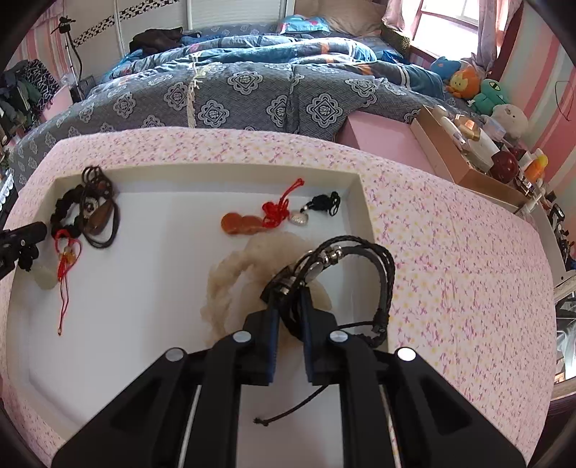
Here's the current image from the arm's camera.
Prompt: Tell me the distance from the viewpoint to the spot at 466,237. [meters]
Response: 0.190 m.

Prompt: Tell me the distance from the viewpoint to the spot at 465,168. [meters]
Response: 0.294 m.

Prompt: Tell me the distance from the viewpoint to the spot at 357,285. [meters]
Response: 0.149 m.

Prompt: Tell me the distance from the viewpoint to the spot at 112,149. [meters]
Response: 0.211 m.

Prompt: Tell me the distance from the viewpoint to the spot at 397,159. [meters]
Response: 0.383 m.

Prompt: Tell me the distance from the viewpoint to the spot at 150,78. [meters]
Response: 0.433 m.

